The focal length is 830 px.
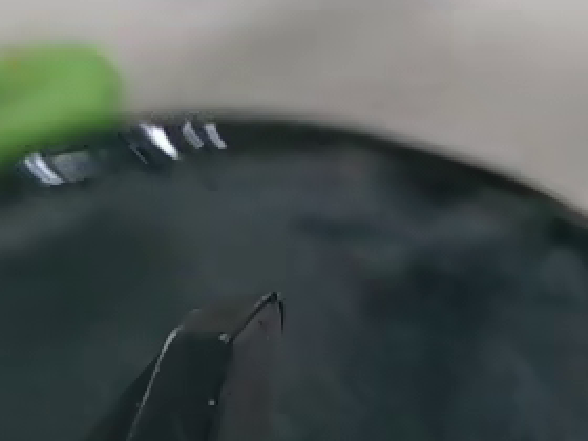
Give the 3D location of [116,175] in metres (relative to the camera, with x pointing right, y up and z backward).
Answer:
(-0.044, 0.011, -0.218)

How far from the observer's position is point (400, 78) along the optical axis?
0.277m

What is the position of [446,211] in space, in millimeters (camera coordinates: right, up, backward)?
(39, 2, -209)

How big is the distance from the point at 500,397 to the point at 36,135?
0.133 metres

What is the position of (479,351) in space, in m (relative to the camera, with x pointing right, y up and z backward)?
(0.041, -0.029, -0.182)

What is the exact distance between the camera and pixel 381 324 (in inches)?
7.38

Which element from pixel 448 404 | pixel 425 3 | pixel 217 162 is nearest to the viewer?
pixel 448 404

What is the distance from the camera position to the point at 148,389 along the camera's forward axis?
0.074 m

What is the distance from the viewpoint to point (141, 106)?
0.872ft

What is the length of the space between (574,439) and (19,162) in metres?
0.148

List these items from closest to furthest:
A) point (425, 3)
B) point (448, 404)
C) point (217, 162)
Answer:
point (448, 404) < point (217, 162) < point (425, 3)

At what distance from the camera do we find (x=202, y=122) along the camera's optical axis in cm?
22.9

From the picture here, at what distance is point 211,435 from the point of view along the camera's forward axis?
6.9cm

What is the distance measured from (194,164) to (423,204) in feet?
0.197

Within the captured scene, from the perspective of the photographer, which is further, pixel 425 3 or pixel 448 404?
pixel 425 3

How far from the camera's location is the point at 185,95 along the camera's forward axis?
0.270 metres

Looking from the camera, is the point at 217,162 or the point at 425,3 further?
the point at 425,3

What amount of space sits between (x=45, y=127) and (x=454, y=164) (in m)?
0.106

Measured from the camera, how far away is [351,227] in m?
0.207

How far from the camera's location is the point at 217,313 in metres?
0.090

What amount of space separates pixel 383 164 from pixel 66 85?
0.287 feet
